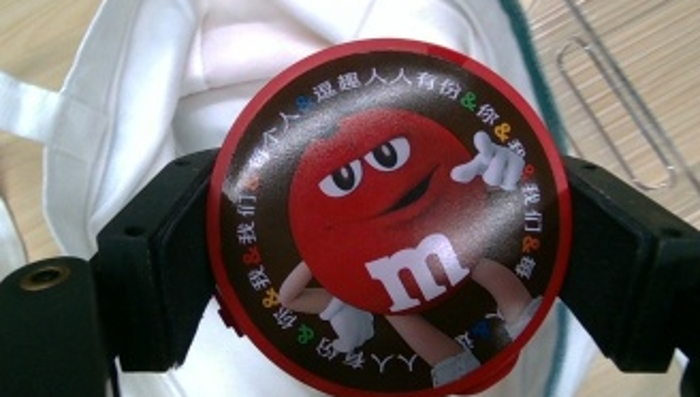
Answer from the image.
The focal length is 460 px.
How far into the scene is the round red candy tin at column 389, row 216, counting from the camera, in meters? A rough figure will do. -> 0.07 meters
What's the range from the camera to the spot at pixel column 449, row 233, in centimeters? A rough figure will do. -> 7 centimeters
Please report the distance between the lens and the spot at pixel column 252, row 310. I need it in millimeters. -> 75 millimeters
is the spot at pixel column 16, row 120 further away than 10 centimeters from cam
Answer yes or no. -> Yes
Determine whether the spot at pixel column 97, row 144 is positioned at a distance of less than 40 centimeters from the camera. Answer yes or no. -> Yes
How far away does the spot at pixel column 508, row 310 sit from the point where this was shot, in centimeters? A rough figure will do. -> 8 centimeters
